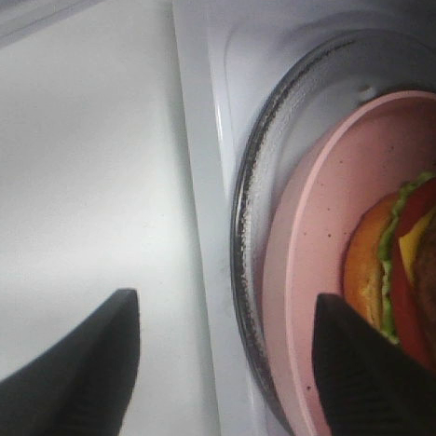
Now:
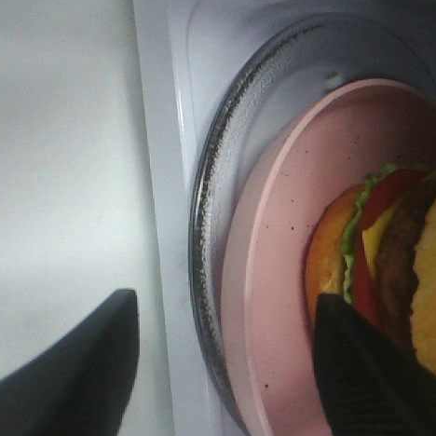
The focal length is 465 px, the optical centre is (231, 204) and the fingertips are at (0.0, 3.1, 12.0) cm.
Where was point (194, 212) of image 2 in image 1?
[234, 221]
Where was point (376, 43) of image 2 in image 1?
[410, 54]
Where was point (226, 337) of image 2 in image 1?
[268, 338]
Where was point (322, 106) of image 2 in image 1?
[356, 118]
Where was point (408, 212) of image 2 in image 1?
out of view
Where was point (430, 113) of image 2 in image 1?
out of view
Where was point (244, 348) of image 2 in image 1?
[286, 348]
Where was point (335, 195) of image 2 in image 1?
[372, 203]
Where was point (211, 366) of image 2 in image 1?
[254, 367]
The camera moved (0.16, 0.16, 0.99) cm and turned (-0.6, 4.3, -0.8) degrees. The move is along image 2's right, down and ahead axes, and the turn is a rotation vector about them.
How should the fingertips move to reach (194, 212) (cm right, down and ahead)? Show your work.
Same point in image 1: (234, 221)
Lens distortion: small
Without the rotation = (234, 221) rotated by (0.6, -4.3, 0.8) degrees = (199, 216)
Disparity in x = 199 - 194 = 5 px, too small to triangulate
Estimated depth ~ 19.3 cm
Right of the camera = (x - centre x) * depth / focal length = (194 - 231) * 19.3 / 465 = -1.5 cm
Down from the camera = (y - centre y) * depth / focal length = (212 - 204) * 19.3 / 465 = 0.3 cm
From the fingertips = (right, down, depth) - fingertips = (-1.5, 0.3, 19.3) - (0.0, 3.1, 12.0) = (-1.5, -2.8, 7.3) cm
Between the fingers? no
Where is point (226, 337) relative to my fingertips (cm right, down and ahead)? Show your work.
Same point in image 1: (268, 338)
Lens distortion: small
Without the rotation = (268, 338) rotated by (0.6, -4.3, 0.8) degrees = (231, 333)
Disparity in x = 231 - 226 = 5 px, too small to triangulate
Estimated depth ~ 17.6 cm
Right of the camera = (x - centre x) * depth / focal length = (226 - 231) * 17.6 / 465 = -0.2 cm
Down from the camera = (y - centre y) * depth / focal length = (337 - 204) * 17.6 / 465 = 5.0 cm
From the fingertips = (right, down, depth) - fingertips = (-0.2, 5.0, 17.6) - (0.0, 3.1, 12.0) = (-0.2, 1.9, 5.6) cm
Between the fingers? no
